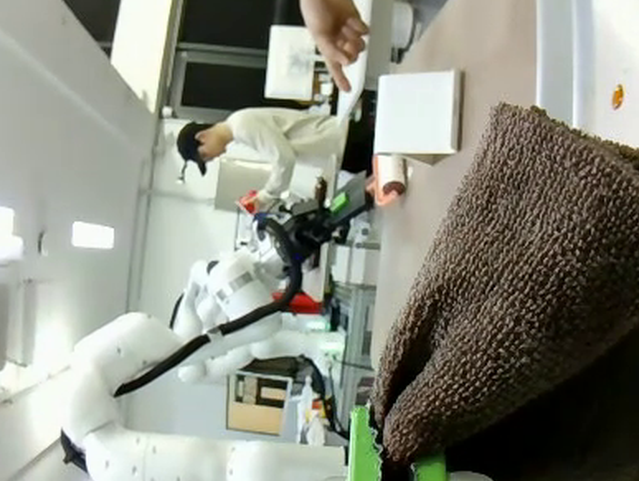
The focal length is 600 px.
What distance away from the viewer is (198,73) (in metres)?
5.92

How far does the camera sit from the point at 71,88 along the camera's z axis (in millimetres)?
3732

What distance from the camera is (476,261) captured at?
108mm

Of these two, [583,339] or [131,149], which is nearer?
[583,339]

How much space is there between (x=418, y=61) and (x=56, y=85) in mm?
3151

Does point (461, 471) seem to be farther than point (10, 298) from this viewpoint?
No

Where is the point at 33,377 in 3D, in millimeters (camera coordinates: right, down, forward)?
(-1781, 851, 3414)

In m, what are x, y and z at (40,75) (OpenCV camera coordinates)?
(-1.634, -0.998, 3.222)

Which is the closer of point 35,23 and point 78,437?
point 78,437

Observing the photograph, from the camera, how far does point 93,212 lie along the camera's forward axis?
445.8 cm

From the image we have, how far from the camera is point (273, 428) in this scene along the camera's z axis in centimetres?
329.2

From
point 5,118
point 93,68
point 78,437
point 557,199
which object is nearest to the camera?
point 557,199

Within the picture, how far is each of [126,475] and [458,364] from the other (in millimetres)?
934

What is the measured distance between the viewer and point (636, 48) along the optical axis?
33.7 centimetres

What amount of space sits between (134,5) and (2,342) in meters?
3.72

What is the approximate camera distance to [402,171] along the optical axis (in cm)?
104.4

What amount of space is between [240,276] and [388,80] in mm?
537

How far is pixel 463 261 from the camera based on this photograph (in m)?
0.11

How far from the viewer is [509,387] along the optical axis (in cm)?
10.4

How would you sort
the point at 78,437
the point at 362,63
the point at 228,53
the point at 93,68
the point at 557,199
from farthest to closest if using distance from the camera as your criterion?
1. the point at 228,53
2. the point at 93,68
3. the point at 362,63
4. the point at 78,437
5. the point at 557,199

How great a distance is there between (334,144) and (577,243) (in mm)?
2543

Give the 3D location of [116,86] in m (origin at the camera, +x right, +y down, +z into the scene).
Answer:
(-1.663, -1.288, 4.695)

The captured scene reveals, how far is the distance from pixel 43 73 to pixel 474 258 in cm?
371.9
